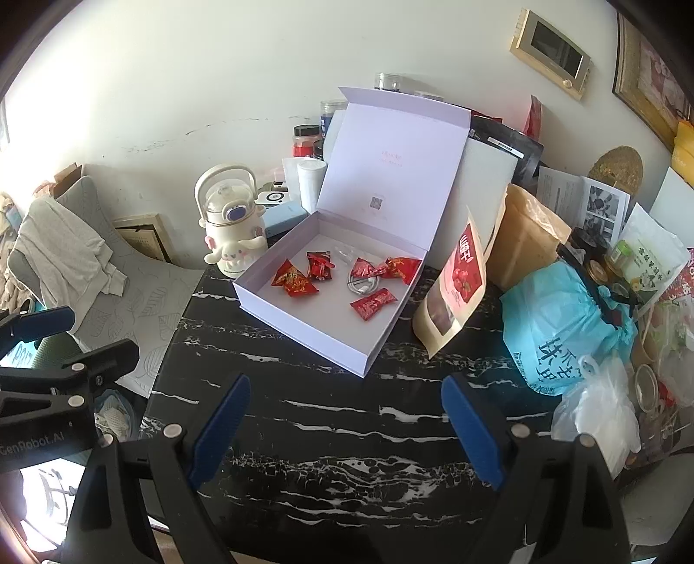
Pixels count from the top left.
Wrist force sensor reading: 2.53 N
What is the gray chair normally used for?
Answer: Sitting on
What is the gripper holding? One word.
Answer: Nothing
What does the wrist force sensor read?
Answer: 2.53 N
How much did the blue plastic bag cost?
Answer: I can't tell its price from the photo.
Where along the depth axis is point (267, 111), counting from the camera?
Answer: Its depth is about 50.1 cm.
